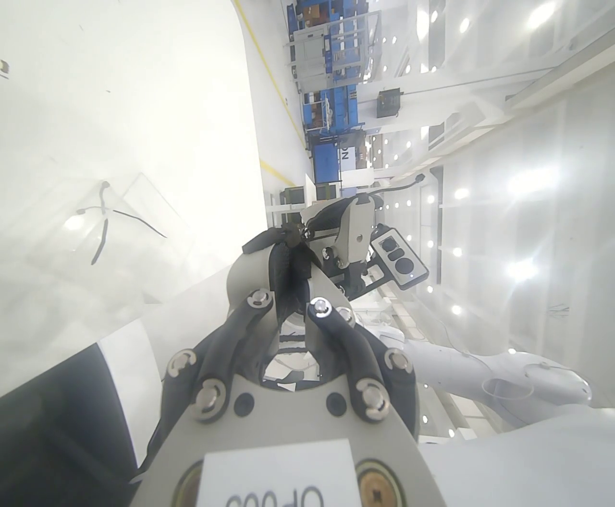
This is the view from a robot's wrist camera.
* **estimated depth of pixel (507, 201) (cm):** 404
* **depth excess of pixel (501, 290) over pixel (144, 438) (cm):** 356
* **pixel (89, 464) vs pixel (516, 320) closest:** pixel (89, 464)
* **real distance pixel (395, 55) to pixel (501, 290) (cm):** 536
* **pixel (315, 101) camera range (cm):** 489
